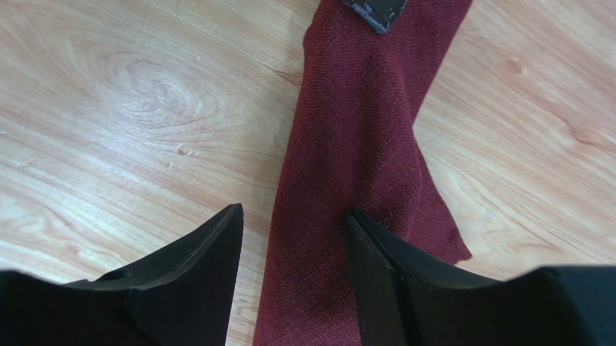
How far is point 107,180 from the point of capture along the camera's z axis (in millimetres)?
159

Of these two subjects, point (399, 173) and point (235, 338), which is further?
point (235, 338)

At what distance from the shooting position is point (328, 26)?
14.2 cm

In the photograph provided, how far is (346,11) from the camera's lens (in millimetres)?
141

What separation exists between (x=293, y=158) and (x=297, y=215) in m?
0.03

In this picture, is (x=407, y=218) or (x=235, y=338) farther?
(x=235, y=338)

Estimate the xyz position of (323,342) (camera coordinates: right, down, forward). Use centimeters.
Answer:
(0.8, 8.4, 16.4)

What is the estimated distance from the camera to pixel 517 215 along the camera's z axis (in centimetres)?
20.1

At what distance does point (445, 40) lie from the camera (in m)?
0.16

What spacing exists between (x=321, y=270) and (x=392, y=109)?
0.266ft

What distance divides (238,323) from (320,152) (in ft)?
0.37

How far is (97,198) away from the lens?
160 millimetres

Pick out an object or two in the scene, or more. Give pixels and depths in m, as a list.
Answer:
- napkin (357, 115): 0.150 m

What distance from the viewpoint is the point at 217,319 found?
0.337 feet

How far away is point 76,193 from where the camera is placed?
0.517ft

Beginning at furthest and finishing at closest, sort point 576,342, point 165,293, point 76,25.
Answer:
point 76,25
point 165,293
point 576,342

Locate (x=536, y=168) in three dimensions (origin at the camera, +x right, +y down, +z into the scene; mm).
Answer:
(131, -3, 195)

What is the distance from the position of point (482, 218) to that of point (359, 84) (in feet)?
0.37
